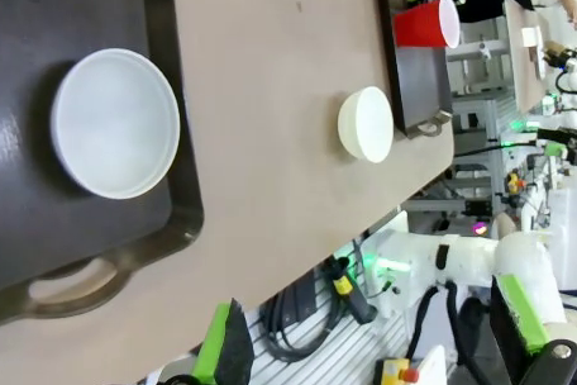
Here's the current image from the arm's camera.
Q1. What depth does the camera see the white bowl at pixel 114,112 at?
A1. The white bowl at pixel 114,112 sits about 36.1 centimeters away.

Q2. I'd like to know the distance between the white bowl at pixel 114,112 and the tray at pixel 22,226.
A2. Approximately 12.5 centimeters.

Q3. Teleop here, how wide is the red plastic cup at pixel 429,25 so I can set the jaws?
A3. Around 7.9 centimeters, I'd say.

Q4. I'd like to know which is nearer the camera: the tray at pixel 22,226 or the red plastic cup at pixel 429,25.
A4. The tray, I think.

